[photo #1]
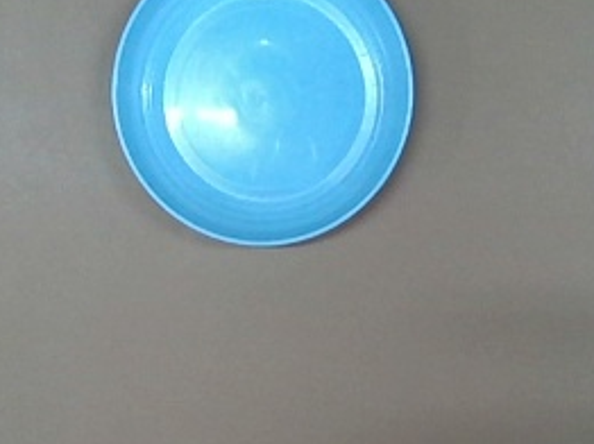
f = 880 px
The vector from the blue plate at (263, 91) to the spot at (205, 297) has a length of 5.8 inches.
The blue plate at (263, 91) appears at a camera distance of 24.3 inches.
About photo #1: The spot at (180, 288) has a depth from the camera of 24.6 inches.
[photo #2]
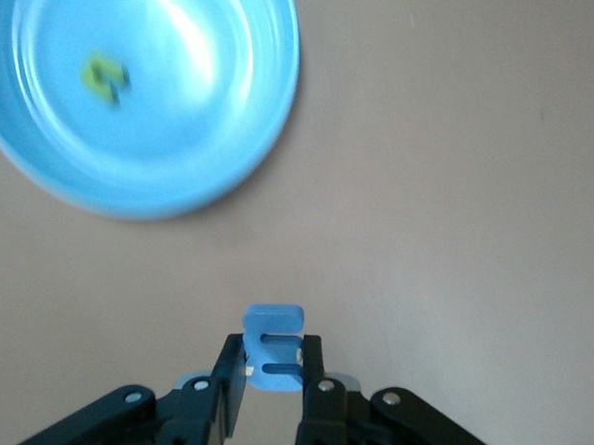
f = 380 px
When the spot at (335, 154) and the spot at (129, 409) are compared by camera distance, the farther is the spot at (335, 154).
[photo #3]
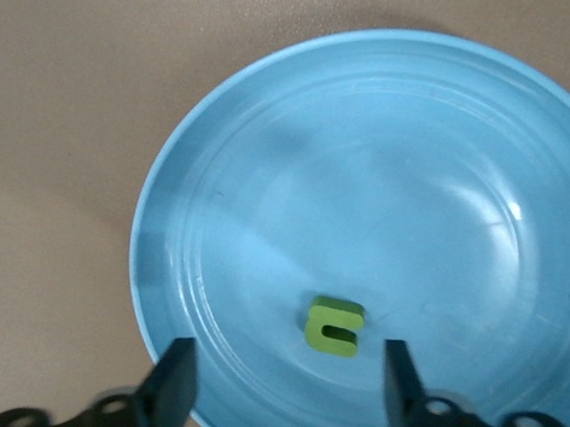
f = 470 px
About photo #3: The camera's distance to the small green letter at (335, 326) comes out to 8.0 inches.
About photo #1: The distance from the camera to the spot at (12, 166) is 24.6 inches.
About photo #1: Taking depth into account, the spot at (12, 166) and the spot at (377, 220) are 10.2 inches apart.
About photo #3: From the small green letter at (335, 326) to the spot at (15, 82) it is 6.8 inches.
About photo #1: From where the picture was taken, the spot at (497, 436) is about 24.6 inches away.
